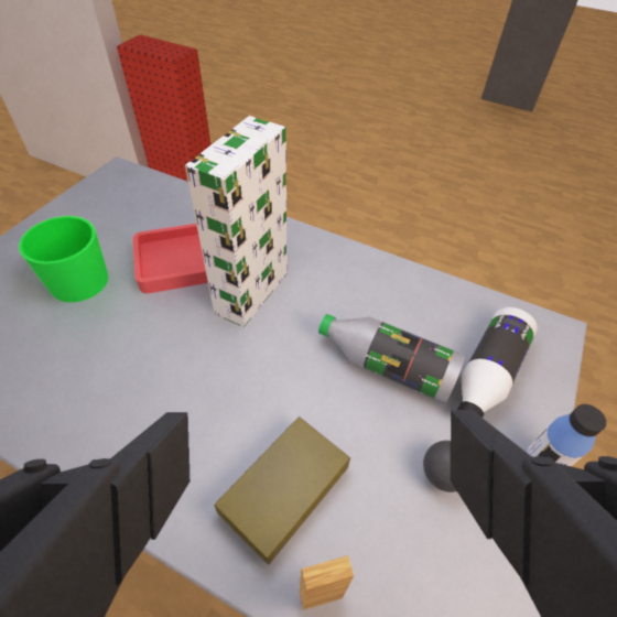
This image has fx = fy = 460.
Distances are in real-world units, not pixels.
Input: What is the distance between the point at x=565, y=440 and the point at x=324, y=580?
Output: Approx. 28.6 cm
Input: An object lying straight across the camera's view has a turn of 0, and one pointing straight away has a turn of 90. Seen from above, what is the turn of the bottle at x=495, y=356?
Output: Approx. 56°
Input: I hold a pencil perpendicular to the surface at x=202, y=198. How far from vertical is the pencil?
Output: Approx. 90°
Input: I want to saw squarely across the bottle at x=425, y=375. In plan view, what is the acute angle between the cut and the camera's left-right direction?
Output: Approx. 65°
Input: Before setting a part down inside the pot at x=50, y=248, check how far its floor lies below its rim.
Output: Approx. 8.5 cm
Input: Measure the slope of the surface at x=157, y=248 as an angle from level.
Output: Approx. 0°
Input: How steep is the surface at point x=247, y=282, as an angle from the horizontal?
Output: Approx. 90°
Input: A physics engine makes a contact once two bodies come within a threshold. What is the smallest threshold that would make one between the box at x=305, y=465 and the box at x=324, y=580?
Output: Approx. 4.0 cm
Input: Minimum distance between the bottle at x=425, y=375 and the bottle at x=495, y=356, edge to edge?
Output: Approx. 0.6 cm
